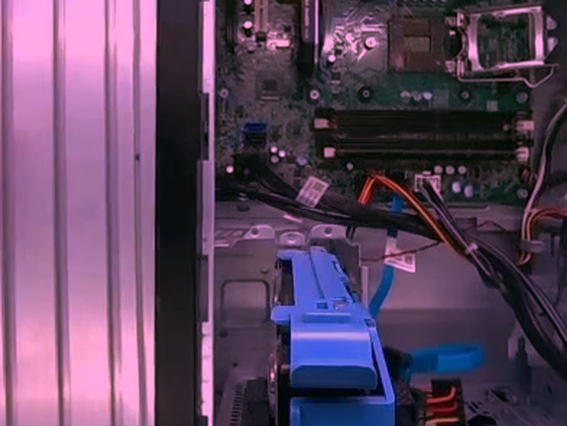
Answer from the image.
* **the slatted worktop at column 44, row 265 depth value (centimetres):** 44.4
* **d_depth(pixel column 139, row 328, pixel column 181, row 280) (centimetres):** 17.8
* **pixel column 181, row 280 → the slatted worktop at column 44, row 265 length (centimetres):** 22.2
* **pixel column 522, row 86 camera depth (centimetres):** 43.1
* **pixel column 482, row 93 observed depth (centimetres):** 43.1
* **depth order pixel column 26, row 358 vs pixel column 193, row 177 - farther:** pixel column 26, row 358
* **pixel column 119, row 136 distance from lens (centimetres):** 44.2
